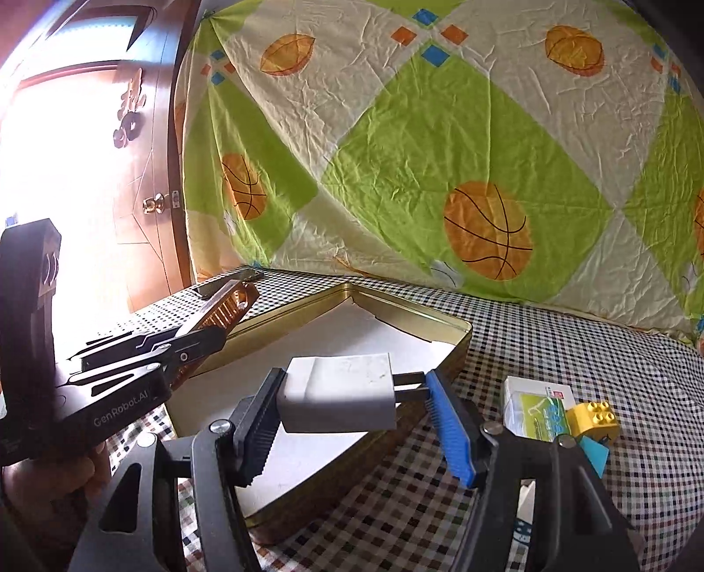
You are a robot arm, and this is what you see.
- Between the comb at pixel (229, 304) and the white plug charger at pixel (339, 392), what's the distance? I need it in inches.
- Roughly 4.7 in in a straight line.
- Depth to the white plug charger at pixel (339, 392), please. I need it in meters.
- It's 0.099 m away.
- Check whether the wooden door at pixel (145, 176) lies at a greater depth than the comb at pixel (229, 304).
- yes
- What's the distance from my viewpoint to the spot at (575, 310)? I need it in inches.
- Estimated at 14.3 in.
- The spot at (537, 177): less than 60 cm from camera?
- yes
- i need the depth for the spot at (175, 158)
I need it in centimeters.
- 56.8 cm from the camera.
